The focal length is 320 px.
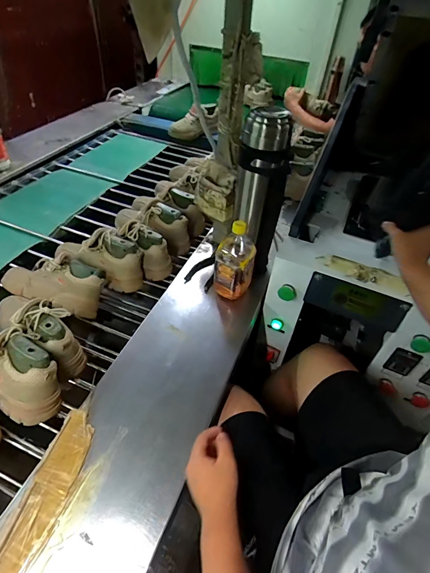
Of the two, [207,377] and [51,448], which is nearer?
[51,448]

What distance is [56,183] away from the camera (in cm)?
137.1

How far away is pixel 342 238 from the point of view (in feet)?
2.644

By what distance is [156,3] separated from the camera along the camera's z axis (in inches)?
13.23

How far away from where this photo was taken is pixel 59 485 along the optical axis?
0.526m

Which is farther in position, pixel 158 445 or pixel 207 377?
pixel 207 377

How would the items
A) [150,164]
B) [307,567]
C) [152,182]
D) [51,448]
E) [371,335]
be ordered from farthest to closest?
[150,164] → [152,182] → [371,335] → [51,448] → [307,567]

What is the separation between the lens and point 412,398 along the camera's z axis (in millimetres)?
833

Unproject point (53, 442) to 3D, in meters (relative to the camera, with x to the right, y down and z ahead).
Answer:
(-0.288, 0.277, 0.578)

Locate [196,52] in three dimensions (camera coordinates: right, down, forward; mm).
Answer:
(-137, -1720, 2383)

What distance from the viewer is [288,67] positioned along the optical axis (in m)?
2.158

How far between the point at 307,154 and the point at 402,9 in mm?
779

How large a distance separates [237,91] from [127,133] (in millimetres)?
1322

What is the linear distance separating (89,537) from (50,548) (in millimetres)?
54

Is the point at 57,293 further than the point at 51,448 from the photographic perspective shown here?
Yes

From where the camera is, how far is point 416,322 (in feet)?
2.300

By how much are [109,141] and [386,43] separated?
1.464m

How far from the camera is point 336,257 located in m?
0.758

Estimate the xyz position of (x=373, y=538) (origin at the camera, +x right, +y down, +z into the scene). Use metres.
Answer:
(0.129, 0.204, 0.263)

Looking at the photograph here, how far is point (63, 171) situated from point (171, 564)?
1567 mm

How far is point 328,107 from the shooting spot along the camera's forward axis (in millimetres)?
1696

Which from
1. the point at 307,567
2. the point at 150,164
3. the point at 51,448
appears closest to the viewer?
the point at 307,567

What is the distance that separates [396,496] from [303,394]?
0.435 metres
